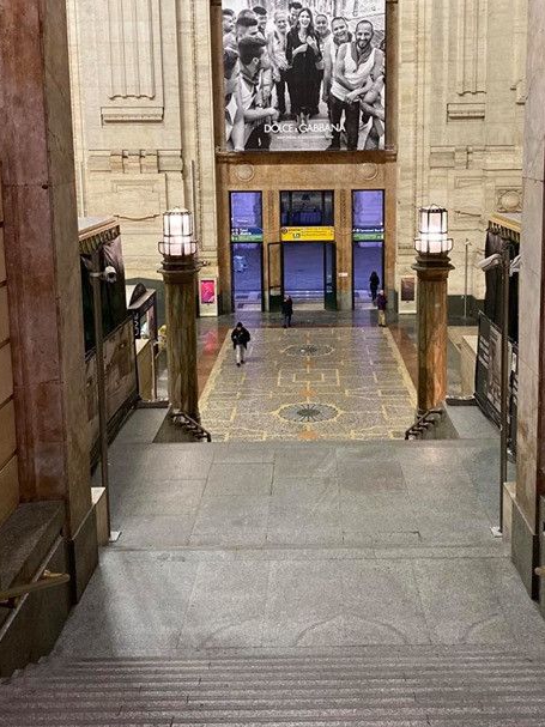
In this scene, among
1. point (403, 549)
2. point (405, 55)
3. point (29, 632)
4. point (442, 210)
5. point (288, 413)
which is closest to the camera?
point (29, 632)

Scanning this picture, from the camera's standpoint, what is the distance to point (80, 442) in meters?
6.19

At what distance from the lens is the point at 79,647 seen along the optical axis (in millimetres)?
5596

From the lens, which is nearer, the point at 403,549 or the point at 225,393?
the point at 403,549

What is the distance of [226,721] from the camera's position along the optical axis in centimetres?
353

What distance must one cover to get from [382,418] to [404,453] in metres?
5.41

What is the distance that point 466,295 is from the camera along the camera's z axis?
20.4 meters

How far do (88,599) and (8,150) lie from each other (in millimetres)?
3171

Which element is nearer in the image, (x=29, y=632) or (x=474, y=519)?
(x=29, y=632)

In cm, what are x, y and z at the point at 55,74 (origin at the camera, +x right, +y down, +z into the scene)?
(-144, -192, 541)

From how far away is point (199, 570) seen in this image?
6.46m

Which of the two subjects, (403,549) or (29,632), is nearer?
(29,632)

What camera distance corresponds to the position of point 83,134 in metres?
21.4

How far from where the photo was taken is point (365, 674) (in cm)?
451

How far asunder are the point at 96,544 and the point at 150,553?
429 mm

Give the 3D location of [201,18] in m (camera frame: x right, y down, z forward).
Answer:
(-1.83, -8.88, 20.72)

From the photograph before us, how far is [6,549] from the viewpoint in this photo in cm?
523

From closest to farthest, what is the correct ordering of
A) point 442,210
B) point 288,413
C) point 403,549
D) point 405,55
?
point 403,549 < point 442,210 < point 288,413 < point 405,55

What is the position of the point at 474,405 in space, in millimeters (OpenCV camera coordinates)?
(2742, 560, 11208)

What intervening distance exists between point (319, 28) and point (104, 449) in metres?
16.9

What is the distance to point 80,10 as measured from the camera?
20.5m

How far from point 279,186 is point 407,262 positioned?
413 centimetres

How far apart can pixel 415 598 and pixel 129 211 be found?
17.1 meters
